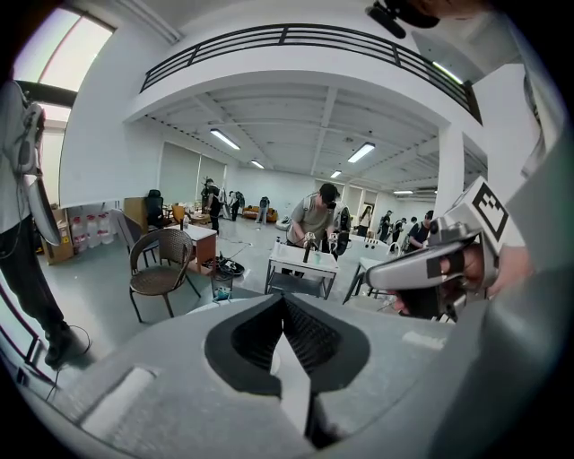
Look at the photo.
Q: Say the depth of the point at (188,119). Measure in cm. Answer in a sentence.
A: The camera sees the point at (188,119) at a depth of 232.1 centimeters.
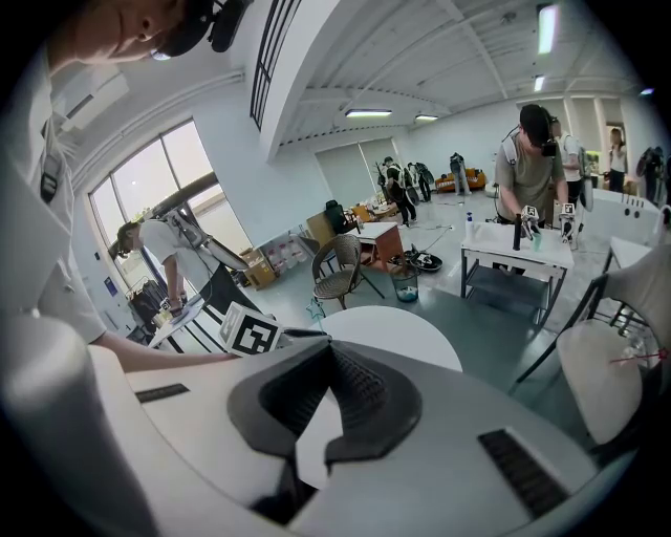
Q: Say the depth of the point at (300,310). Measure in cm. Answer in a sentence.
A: The camera sees the point at (300,310) at a depth of 208.8 centimeters.
